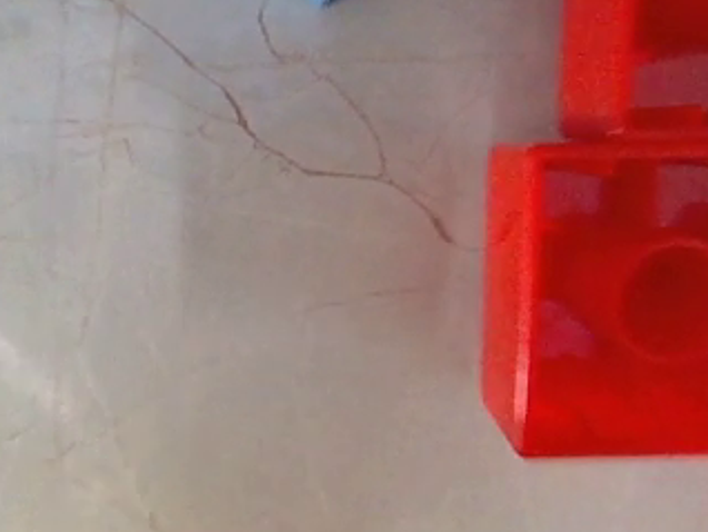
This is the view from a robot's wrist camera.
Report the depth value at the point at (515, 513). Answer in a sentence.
Looking through the camera, the point at (515, 513) is about 0.117 m away.
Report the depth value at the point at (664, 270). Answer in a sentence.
Looking through the camera, the point at (664, 270) is about 0.092 m away.
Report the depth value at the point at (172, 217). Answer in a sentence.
Looking through the camera, the point at (172, 217) is about 0.108 m away.
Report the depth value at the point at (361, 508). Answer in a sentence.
Looking through the camera, the point at (361, 508) is about 0.116 m away.
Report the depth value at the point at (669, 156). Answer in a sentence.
Looking through the camera, the point at (669, 156) is about 0.086 m away.
